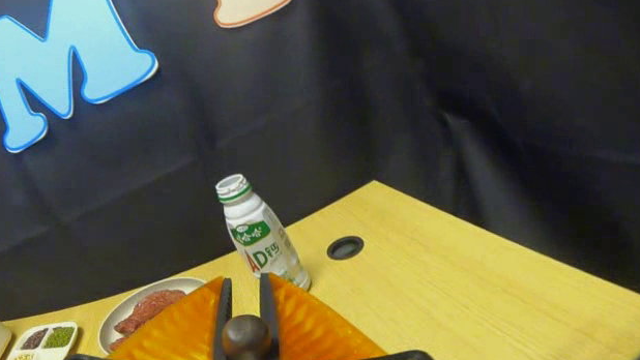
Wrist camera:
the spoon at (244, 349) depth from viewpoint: 8.4 cm
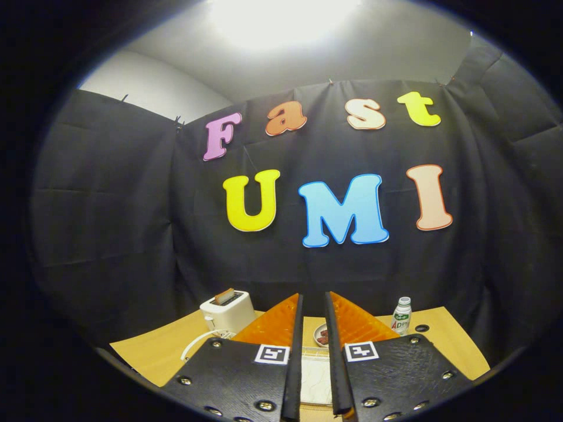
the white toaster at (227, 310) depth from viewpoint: 57.5 cm
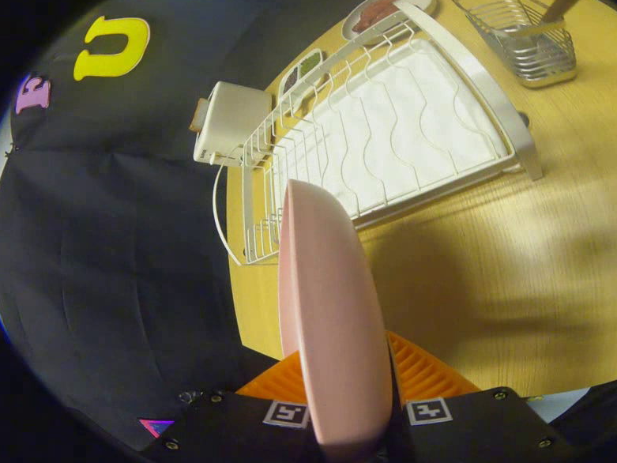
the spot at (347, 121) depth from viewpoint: 34.3 cm
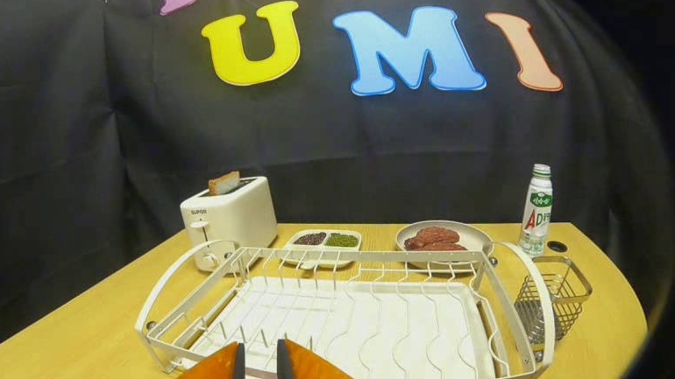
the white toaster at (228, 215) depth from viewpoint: 47.2 cm
